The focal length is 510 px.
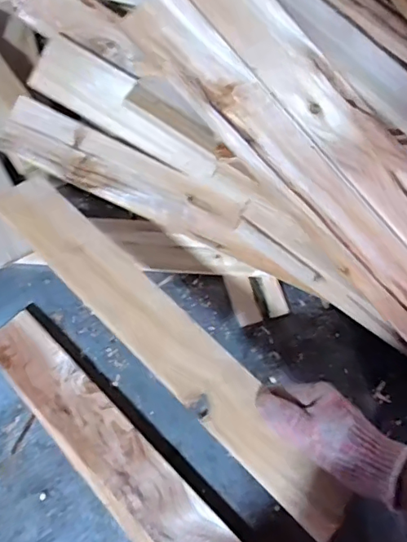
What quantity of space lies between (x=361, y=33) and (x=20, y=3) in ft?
1.297

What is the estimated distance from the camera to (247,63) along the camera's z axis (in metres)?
0.508

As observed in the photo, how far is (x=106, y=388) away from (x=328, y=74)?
461mm

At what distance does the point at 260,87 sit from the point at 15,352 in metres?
0.437

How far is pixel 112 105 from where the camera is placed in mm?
601

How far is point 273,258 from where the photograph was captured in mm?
619

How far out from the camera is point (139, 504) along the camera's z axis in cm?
60.7

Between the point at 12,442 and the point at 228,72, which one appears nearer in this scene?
the point at 228,72

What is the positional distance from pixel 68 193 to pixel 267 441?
40.5cm

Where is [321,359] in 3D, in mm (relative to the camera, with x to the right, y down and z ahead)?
(158, 118, 687)

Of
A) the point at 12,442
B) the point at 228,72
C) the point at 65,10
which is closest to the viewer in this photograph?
the point at 228,72

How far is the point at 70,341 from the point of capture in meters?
0.693

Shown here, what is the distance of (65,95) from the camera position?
1.949 ft

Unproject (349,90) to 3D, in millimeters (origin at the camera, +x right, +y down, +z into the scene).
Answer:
(153, -190, 524)

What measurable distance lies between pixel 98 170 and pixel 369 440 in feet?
1.346

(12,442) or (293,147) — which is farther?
(12,442)

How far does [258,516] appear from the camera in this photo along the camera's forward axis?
0.630m

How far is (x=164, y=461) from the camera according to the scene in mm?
624

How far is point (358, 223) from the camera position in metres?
0.545

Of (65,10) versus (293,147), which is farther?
(65,10)

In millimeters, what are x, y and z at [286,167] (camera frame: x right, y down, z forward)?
(86, -107, 521)

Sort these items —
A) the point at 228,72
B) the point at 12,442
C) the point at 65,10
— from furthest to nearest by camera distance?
the point at 12,442 > the point at 65,10 > the point at 228,72

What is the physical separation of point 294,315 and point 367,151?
253 mm
